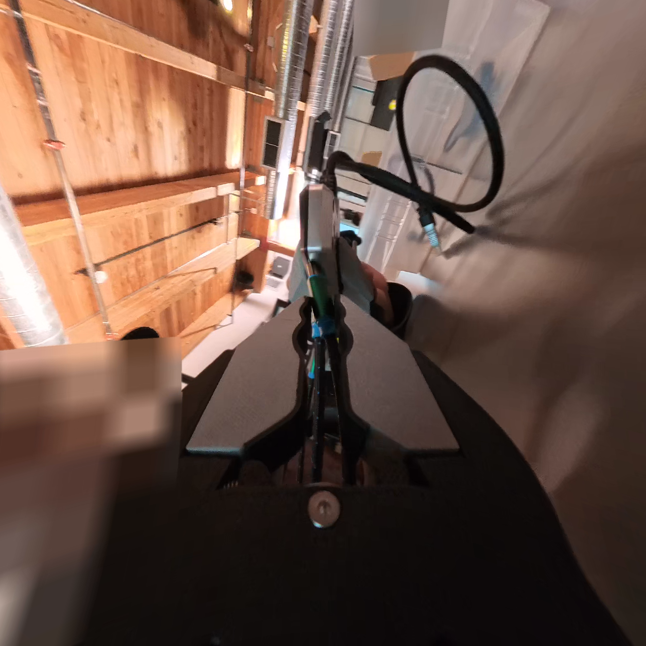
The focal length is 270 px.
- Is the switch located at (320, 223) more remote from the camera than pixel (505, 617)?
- Yes
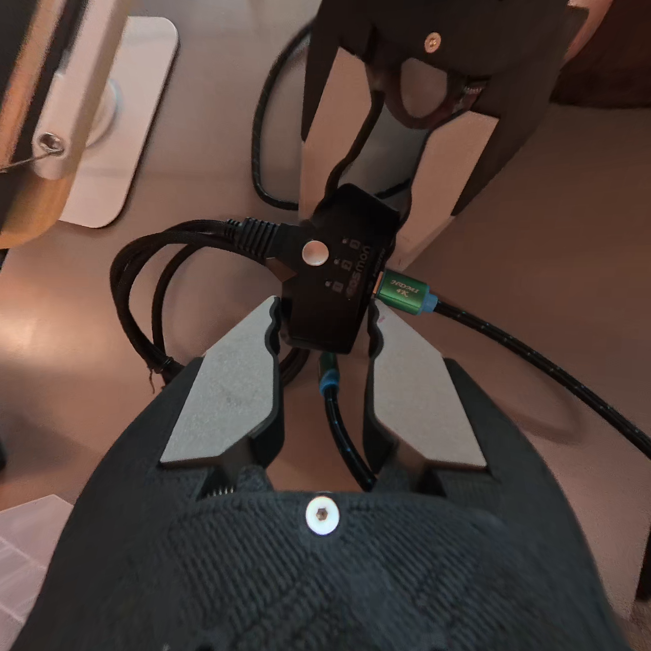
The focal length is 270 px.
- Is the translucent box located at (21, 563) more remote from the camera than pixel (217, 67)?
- No
